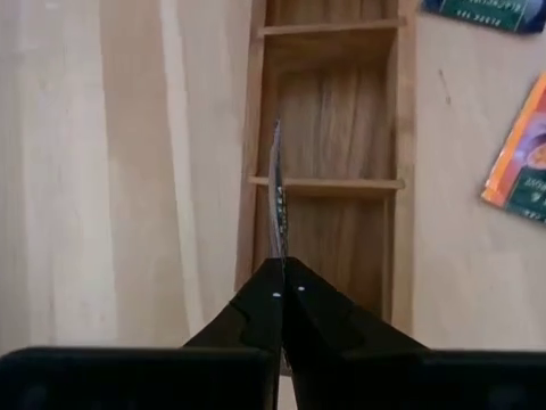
Question: Using depth, how far is the spot at (165, 105) from the spot at (362, 232)? (in millimetres)
Answer: 151 mm.

Question: Using depth, how far is the spot at (451, 113) from the spot at (108, 236)? (in millimetres)
Answer: 223 mm.

Question: Using depth, how far is the spot at (314, 235) from the spot at (35, 188)? (in millimetres)
Answer: 199 mm.

Question: Would the spot at (35, 188) be farther from the viewpoint than the spot at (451, 113)? (yes/no)
Answer: Yes.

Question: How far away from the viewer does the spot at (165, 105) sit? (in millimetres)
Answer: 244 mm.

Question: Identify the one closer to the camera: the spot at (314, 235) or the spot at (108, 236).
Answer: The spot at (314, 235).

Question: Check whether the distance from the camera to the spot at (89, 188) exceeds 200 mm. (yes/no)
Answer: Yes.

